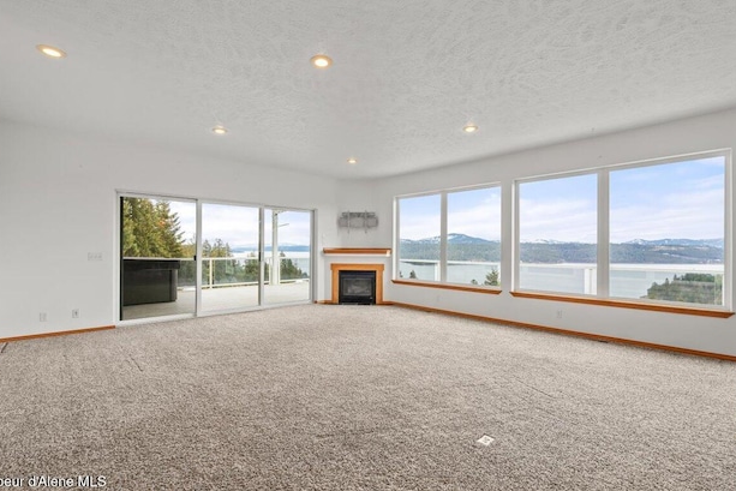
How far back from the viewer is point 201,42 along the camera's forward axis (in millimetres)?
2452

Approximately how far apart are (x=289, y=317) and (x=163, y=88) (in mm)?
3651

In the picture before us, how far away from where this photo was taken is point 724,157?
3803mm

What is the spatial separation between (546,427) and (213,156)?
5777 mm

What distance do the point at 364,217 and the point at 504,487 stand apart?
6.07 metres

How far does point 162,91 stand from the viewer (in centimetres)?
325

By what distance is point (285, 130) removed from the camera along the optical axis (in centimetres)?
432

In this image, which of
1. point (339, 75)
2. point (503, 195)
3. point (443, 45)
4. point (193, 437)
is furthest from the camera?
point (503, 195)

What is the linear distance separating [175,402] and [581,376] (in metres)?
3.44

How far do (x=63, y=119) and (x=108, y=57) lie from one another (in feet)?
6.87

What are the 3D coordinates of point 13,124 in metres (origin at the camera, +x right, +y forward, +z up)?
(-4.36, 4.11, 1.49)

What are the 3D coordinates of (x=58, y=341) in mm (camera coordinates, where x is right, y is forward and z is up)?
(-3790, 4073, -1176)

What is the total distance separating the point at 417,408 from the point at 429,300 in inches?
161

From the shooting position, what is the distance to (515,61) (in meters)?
2.70

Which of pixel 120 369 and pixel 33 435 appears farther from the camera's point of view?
pixel 120 369

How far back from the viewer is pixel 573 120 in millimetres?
3958

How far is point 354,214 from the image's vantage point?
7.38m

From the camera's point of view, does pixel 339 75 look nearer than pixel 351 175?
Yes

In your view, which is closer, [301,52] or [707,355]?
[301,52]

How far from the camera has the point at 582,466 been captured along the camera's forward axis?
70.6 inches

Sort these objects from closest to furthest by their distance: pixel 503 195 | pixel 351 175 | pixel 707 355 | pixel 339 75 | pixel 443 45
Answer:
pixel 443 45
pixel 339 75
pixel 707 355
pixel 503 195
pixel 351 175

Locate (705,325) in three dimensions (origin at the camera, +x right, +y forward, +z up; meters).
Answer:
(3.74, 3.73, -0.89)

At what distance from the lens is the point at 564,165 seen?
4833 millimetres
